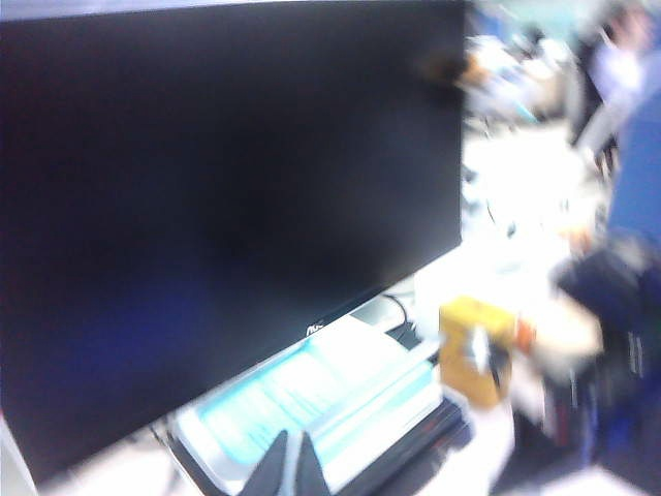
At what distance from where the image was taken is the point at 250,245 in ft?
1.354

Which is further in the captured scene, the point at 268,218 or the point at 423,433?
the point at 423,433

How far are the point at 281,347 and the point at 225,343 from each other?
0.066 m

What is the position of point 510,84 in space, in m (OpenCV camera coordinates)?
(0.189, -0.182, 0.519)

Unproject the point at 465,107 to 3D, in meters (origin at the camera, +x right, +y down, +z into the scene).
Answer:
(0.149, -0.168, 0.558)

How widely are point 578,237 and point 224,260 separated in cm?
64.1

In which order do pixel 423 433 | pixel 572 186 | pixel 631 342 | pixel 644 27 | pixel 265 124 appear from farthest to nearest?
pixel 572 186 → pixel 644 27 → pixel 423 433 → pixel 265 124 → pixel 631 342

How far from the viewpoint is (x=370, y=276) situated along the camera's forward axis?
53.1cm

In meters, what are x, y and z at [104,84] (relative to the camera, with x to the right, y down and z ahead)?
(-0.152, -0.107, 0.305)

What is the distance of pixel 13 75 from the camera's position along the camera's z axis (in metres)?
0.274

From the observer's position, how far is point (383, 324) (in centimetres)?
77.6

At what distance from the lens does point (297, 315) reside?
474 mm

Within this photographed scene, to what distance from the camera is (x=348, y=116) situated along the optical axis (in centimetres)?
44.4

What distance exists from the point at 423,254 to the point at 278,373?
23.2 centimetres

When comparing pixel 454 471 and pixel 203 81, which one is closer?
pixel 203 81

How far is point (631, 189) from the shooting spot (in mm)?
2124

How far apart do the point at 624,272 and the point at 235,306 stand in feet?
1.013

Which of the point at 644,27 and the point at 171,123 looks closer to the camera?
the point at 171,123

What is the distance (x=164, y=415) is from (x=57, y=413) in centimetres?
8.6

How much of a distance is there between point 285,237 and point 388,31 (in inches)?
8.57

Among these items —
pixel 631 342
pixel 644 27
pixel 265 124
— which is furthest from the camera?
pixel 644 27

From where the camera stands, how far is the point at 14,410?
12.61 inches

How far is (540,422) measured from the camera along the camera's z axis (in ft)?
1.100
